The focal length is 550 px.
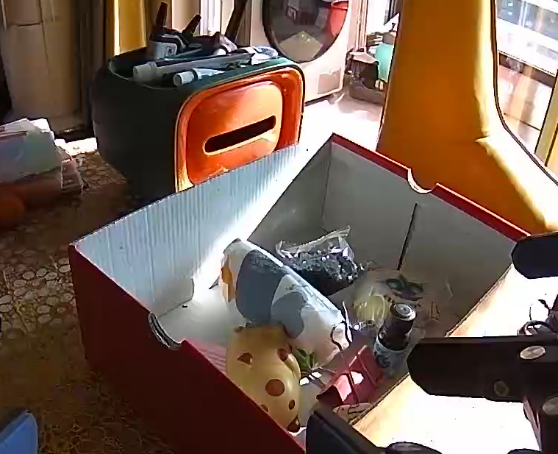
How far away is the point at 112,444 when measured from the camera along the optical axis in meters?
0.341

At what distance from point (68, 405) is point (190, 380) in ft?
0.441

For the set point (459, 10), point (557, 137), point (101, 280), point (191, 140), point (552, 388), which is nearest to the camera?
point (552, 388)

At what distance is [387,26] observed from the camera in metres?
2.588

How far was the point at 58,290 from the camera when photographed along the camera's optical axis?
46.1 centimetres

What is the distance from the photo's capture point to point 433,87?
779mm

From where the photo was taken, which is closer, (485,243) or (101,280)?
(101,280)

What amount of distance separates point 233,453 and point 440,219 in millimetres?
279

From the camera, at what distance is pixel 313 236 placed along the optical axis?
56.8 cm

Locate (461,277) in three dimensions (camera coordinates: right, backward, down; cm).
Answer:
(16.2, -46.7, 4.1)

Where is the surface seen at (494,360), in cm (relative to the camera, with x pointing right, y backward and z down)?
(6.3, -14.6, 3.6)

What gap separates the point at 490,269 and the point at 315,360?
6.93 inches

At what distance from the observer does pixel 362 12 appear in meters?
2.331

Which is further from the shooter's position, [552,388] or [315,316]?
[315,316]

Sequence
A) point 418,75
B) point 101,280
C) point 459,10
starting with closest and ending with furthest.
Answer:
point 101,280
point 459,10
point 418,75

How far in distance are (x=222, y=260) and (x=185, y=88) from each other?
16.2cm

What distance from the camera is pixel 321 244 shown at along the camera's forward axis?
1.446 feet

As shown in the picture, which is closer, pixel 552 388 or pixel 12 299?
pixel 552 388

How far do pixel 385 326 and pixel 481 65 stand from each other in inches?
20.34

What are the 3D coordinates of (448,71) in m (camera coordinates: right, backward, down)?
(0.253, -0.759, -0.228)

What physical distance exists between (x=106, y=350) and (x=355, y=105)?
2212mm

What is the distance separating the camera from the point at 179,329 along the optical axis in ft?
1.426

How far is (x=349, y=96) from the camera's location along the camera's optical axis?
8.152ft
